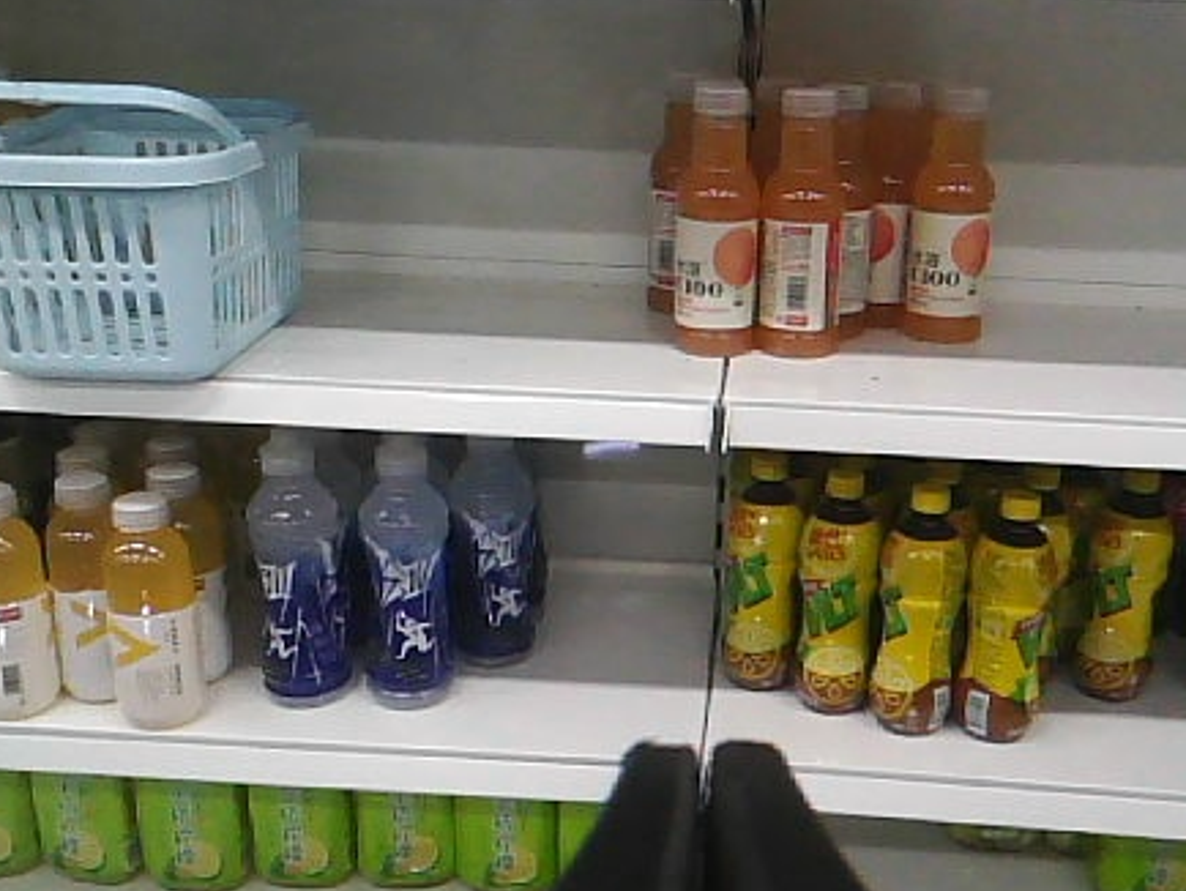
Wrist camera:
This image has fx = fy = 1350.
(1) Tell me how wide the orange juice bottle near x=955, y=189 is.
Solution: Approx. 5.4 centimeters.
